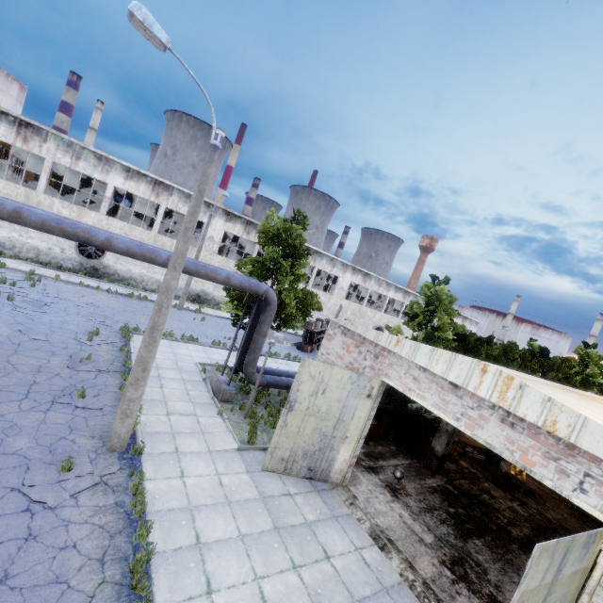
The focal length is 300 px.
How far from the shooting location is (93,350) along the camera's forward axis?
43.7 ft

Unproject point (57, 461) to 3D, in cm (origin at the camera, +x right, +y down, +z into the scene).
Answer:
(-591, 386, 729)

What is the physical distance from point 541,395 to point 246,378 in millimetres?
10539

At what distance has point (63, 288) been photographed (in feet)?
66.5

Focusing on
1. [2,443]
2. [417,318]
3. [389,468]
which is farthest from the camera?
[417,318]

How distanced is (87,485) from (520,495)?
17.6 metres

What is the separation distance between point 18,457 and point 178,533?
419 centimetres

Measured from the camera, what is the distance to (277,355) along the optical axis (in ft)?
73.2

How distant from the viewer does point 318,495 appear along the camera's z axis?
9.43 m

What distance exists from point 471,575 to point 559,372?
41456 millimetres

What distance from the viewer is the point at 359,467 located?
1159 cm

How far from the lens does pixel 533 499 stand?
14258mm

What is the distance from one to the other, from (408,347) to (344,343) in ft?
9.94

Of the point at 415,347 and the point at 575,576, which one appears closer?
the point at 575,576

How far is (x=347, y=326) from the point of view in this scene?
11.4m

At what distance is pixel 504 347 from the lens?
1232 inches

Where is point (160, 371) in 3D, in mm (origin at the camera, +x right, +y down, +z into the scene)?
(-6387, 3183, 13672)

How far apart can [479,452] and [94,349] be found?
21330mm

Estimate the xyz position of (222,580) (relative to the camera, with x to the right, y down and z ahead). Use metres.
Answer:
(-1.56, 5.56, 6.00)

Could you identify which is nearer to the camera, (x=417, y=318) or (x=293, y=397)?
(x=293, y=397)

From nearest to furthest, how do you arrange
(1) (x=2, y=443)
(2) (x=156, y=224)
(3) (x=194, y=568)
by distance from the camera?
(3) (x=194, y=568) < (1) (x=2, y=443) < (2) (x=156, y=224)

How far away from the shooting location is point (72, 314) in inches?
650

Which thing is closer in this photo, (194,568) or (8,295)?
(194,568)
